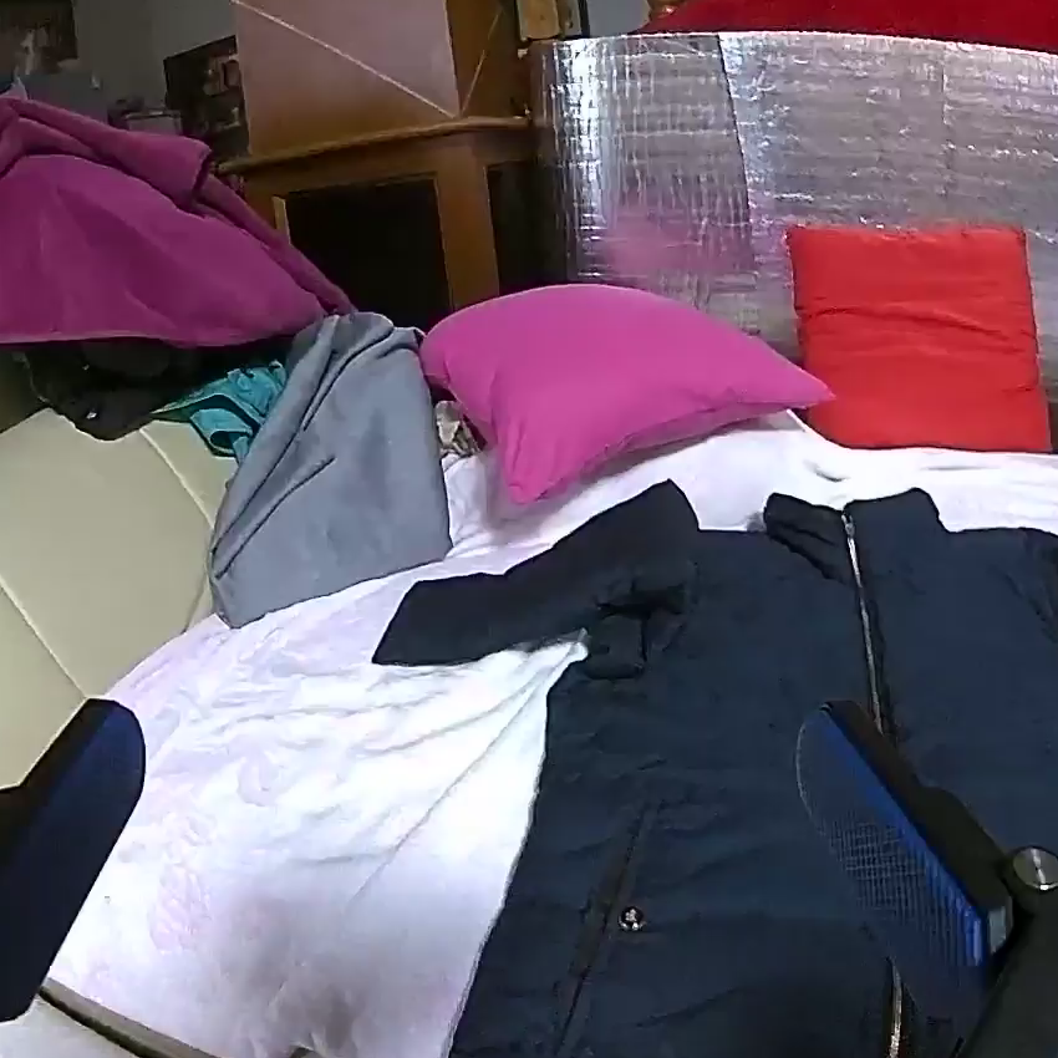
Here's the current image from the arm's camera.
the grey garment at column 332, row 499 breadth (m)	0.230
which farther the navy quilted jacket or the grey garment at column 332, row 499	grey garment
